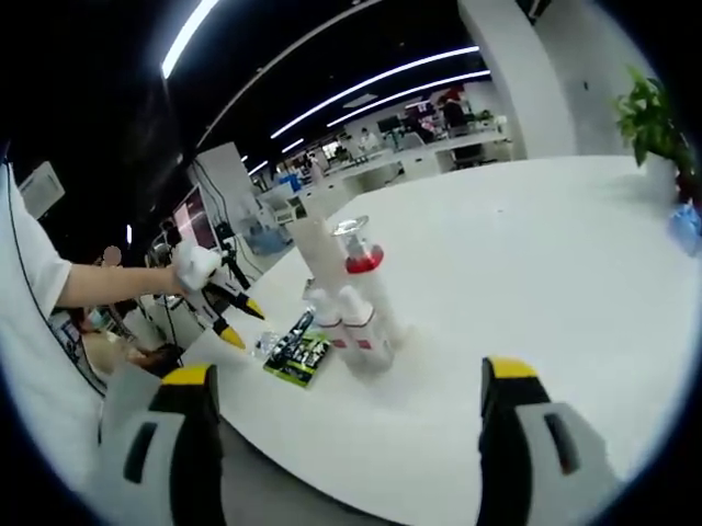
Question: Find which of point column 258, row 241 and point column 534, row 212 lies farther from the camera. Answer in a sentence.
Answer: Point column 258, row 241, it's more distant.

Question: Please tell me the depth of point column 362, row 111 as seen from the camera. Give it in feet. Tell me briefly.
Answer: Depth: 14.9 ft.

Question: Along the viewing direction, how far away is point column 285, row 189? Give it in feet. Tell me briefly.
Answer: Looks like 11.5 ft.

